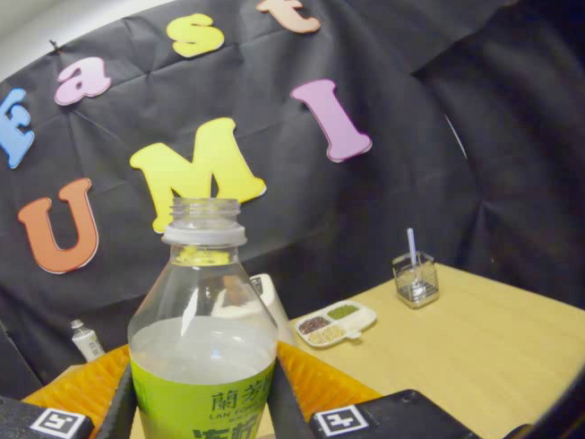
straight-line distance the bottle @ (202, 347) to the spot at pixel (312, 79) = 93 cm
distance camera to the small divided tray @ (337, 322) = 59 cm
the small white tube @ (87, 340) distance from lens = 44 cm
